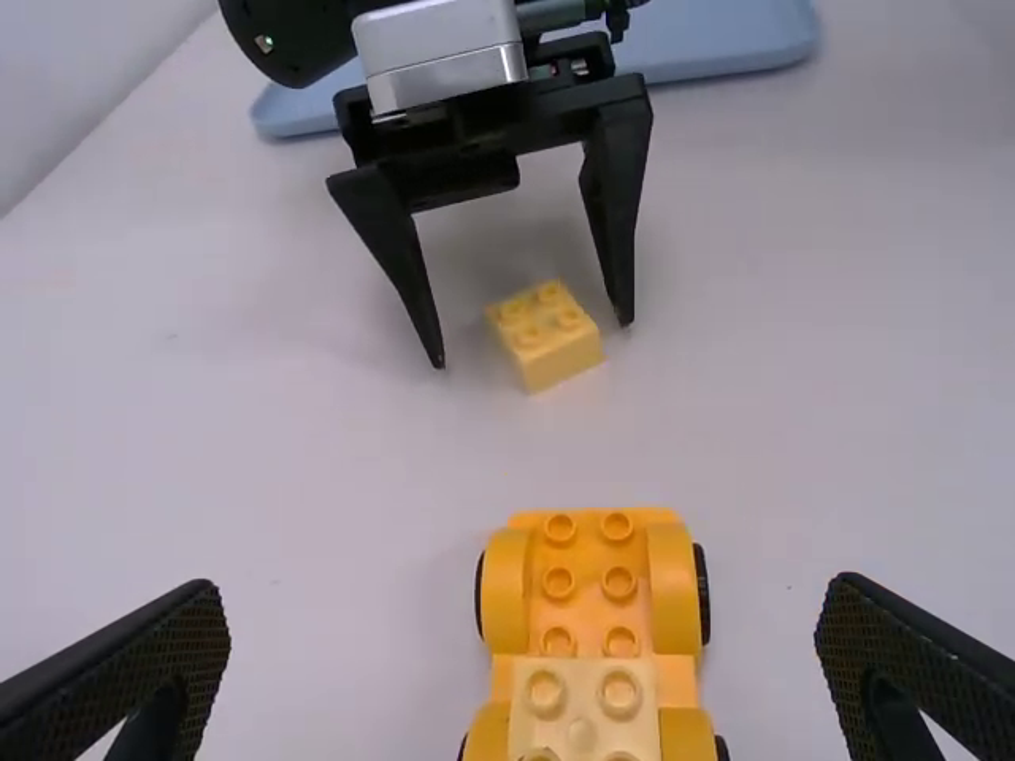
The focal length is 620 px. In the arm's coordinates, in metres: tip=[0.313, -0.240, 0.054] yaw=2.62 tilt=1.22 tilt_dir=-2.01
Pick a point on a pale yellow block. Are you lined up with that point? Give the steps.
Pale yellow block: at (581, 709)
Where the gripper would land if lowered straight down: (581, 708)
Offset right in the image: about 0.000 m
Offset up in the image: about 0.000 m
Image right, in the arm's axes = (cos(yaw), sin(yaw)) = (cos(2.62), sin(2.62)) = (-0.867, 0.498)
Image up, in the arm's axes = (-sin(yaw), cos(yaw)) = (-0.498, -0.867)
Move = offset right * image right + offset up * image up = 0.000 * (-0.867, 0.498) + 0.000 * (-0.498, -0.867) = (0.000, 0.000) m
Goal = tip + move = (0.313, -0.240) + (0.000, 0.000) = (0.313, -0.240) m
Distance to move = sqrt(0.000^2 + 0.000^2) = 0.000 m
Lined up (within 0.02 m)? 0.000 < 0.02, so yes
